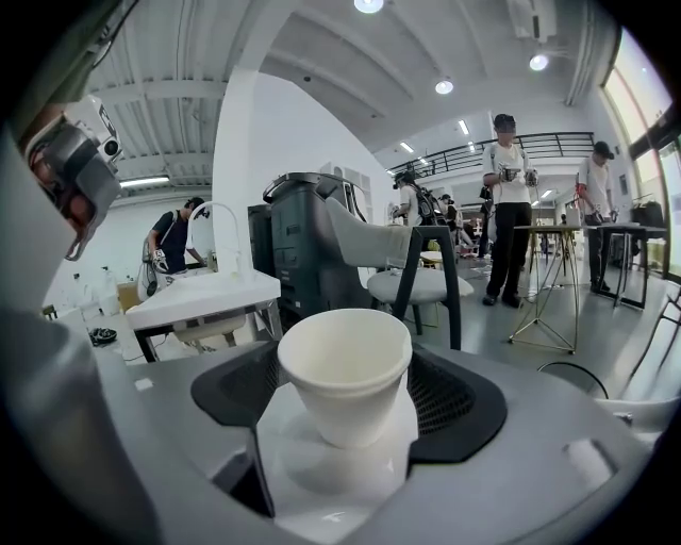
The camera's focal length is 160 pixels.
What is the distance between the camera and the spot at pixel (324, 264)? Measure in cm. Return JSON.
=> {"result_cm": 89.5}
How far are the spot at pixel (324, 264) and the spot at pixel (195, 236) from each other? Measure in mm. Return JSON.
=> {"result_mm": 3085}
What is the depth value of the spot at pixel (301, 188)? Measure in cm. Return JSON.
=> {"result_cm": 84.0}
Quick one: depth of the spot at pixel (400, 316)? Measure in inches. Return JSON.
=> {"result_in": 17.8}
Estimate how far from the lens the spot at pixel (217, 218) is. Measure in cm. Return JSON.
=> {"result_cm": 91.4}
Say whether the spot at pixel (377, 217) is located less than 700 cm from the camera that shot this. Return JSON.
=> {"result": true}
